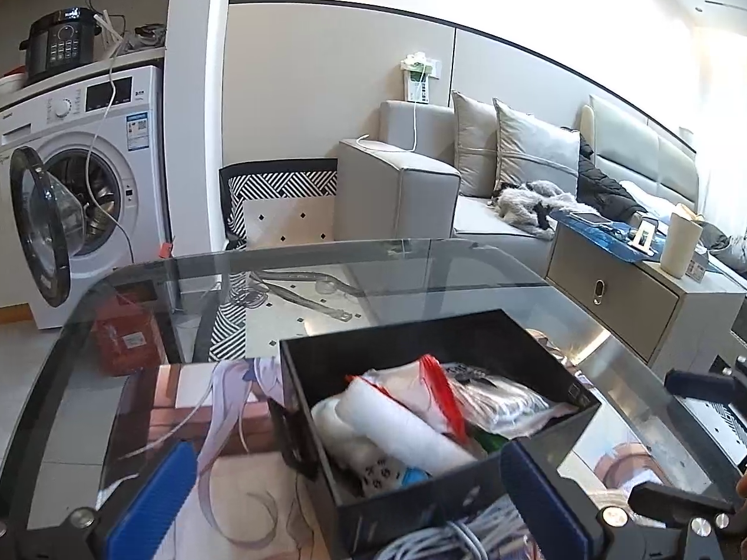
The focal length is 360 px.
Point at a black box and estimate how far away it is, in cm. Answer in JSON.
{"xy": [356, 523], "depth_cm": 15.4}
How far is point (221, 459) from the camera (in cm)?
23.1
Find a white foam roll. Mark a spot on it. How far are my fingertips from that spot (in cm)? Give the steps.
Where the fingertips would meet: at (349, 428), depth ≈ 13.1 cm
White foam roll: at (366, 409), depth ≈ 18.0 cm
Ahead = object depth - fingertip depth = 18.0 - 13.1 = 4.9 cm
Right of the fingertips ≈ 0.9 cm
Down from the fingertips ≈ 0.3 cm
Total distance = √(ahead² + right² + down²) = √(4.9² + 0.9² + 0.3²) = 5.0 cm
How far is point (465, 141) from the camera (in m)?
1.32
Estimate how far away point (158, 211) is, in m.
0.95
